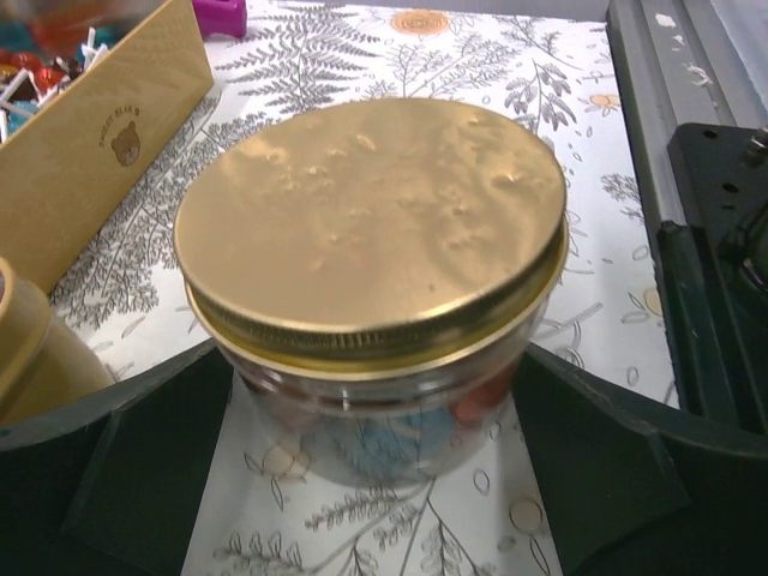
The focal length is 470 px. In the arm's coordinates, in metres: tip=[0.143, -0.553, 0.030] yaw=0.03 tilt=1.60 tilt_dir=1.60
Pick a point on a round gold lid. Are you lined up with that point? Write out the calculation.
Round gold lid: pixel (372, 222)
Going straight down, the gripper lands at: (370, 349)
Offset right in the picture ~ 0.002 m
Offset up in the picture ~ -0.016 m, after correcting for the viewing angle (in raw pixels, the point is above the landing spot)
Picture right, in the arm's axes = (cos(yaw), sin(yaw)) = (cos(0.03), sin(0.03)) = (1.000, 0.030)
Picture up, in the arm's axes = (-sin(yaw), cos(yaw)) = (-0.030, 1.000)
Move = offset right * picture right + offset up * picture up = 0.002 * (1.000, 0.030) + (-0.016) * (-0.030, 1.000) = (0.002, -0.016) m
Target = tip + move = (0.143, -0.553) + (0.002, -0.016) = (0.145, -0.569) m
Distance to move = sqrt(0.002**2 + (-0.016)**2) = 0.016 m
Lined up (within 0.02 m)? 0.016 < 0.02, so yes
